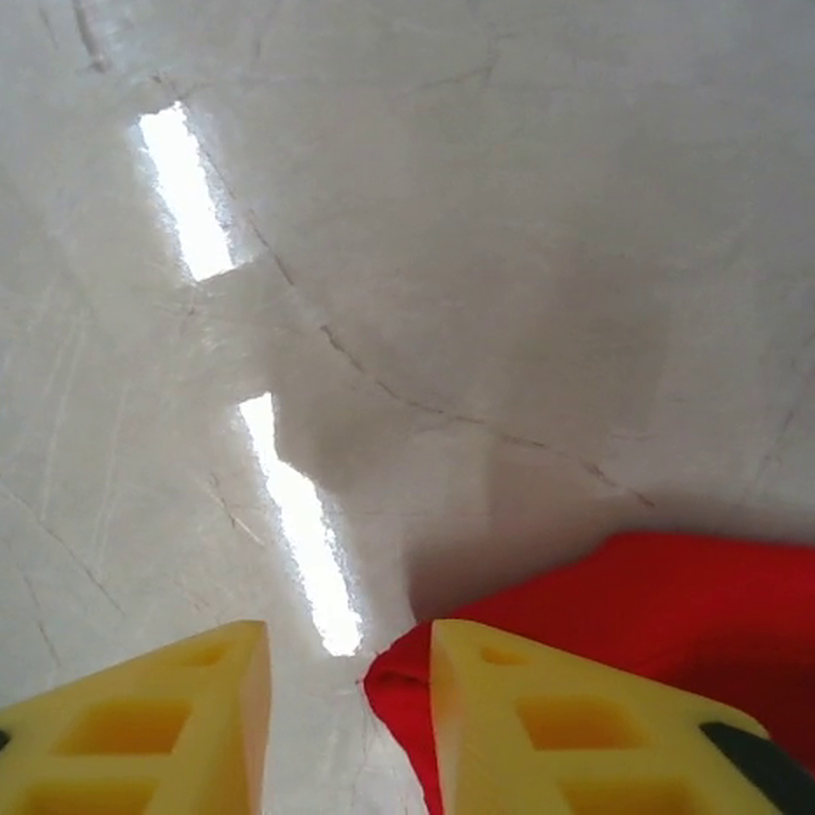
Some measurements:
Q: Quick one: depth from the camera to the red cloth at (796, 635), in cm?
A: 8.7 centimetres.
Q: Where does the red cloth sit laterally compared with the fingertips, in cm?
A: 5.7 centimetres right.
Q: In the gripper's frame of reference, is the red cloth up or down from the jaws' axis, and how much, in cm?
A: 0.7 centimetres up.
